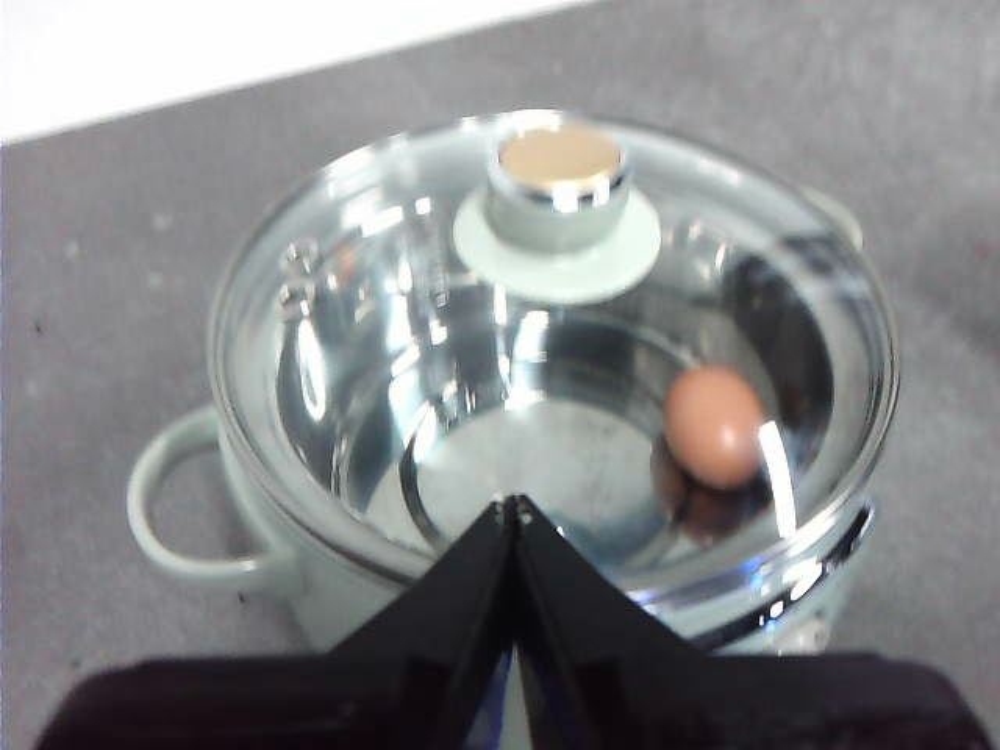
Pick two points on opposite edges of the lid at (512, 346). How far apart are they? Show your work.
Physical span ≈ 23.1 cm
Endpoints: (211, 334), (895, 363)
Span in pixels = sqrt((895 - 211)^2 + (363 - 334)^2) = 685 px
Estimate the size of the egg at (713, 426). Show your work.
Physical span ≈ 5.1 cm
Endpoints: (713, 366), (713, 486)
Span in pixels = 486 - 366 = 120 px
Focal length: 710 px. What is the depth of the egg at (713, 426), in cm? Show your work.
Depth = focal length * physical span / span in pixels = 710 * 5.1 / 120 = 30.2 cm
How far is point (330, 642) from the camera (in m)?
0.26
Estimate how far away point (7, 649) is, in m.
0.33
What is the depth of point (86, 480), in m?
0.39
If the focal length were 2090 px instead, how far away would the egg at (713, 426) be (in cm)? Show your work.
Depth = focal length * physical span / span in pixels = 2090 * 5.1 / 120 = 88.8 cm
